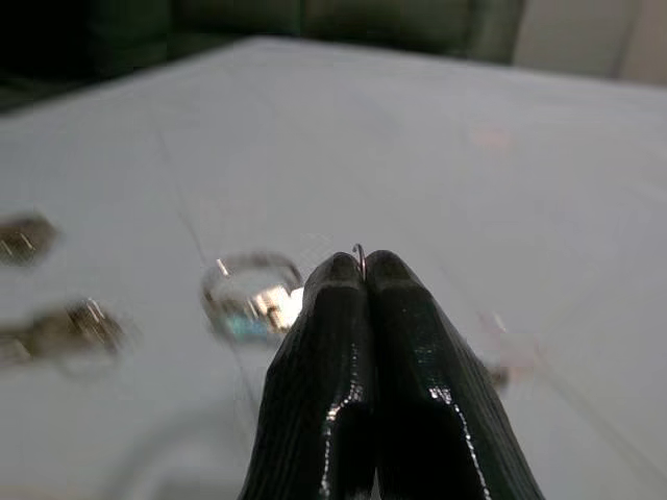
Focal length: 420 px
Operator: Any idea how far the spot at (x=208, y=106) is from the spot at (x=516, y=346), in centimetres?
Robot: 34 cm
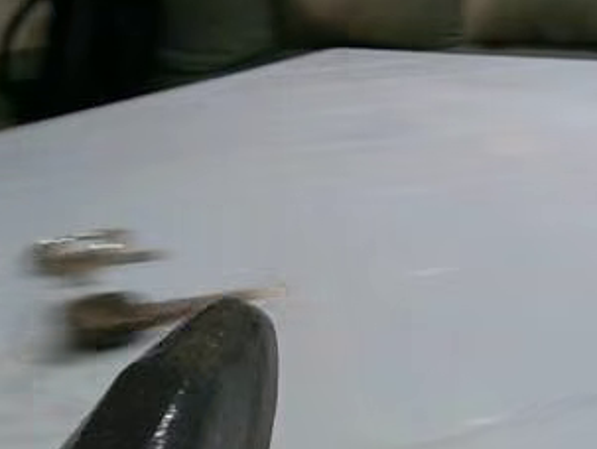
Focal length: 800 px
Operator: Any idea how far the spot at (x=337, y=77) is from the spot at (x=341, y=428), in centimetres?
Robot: 64 cm
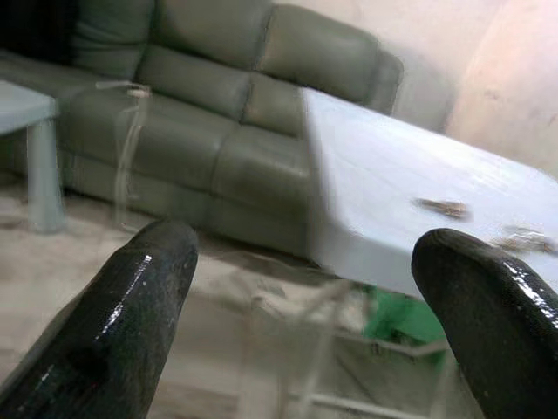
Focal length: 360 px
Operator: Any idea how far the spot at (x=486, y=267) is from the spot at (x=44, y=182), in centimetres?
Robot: 122 cm
